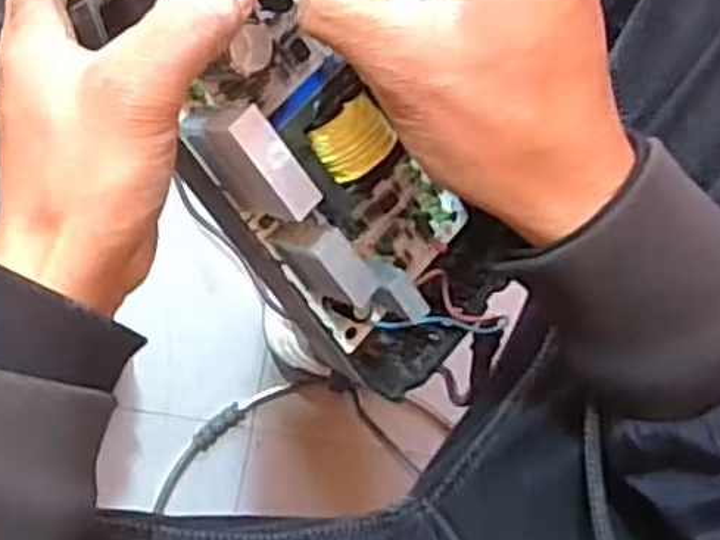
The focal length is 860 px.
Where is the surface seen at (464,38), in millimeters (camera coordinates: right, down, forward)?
(30, -69, 258)

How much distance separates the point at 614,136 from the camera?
283mm

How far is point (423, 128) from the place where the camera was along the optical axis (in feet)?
0.889

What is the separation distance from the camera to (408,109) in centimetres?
26.8

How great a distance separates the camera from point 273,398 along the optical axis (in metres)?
0.817

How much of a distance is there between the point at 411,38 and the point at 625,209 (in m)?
0.083

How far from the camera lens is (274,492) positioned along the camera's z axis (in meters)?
0.816

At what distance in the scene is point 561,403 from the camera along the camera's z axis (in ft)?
1.277

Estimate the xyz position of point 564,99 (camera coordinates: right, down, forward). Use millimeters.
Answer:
(59, -51, 266)

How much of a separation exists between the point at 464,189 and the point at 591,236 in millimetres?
39

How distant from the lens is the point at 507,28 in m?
0.256

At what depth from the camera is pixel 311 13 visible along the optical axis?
26.9 centimetres

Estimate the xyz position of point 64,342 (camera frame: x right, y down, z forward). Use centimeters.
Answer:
(-9.3, 2.3, 26.3)

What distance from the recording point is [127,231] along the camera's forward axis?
10.45 inches
